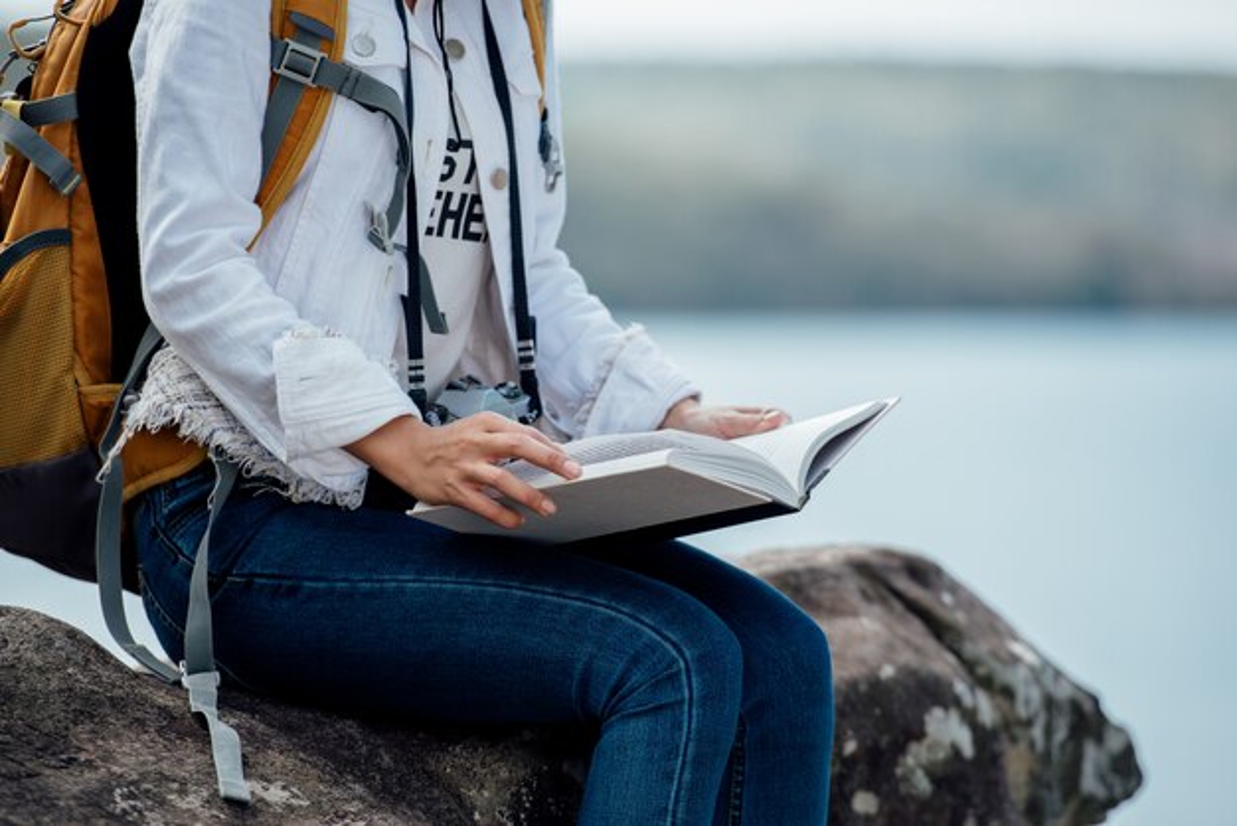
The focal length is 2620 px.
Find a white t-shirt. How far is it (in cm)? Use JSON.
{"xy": [461, 279], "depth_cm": 215.1}
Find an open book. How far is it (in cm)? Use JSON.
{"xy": [678, 479], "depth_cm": 178.2}
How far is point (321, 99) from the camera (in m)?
1.99
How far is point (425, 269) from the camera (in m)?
2.08
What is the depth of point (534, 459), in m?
1.81
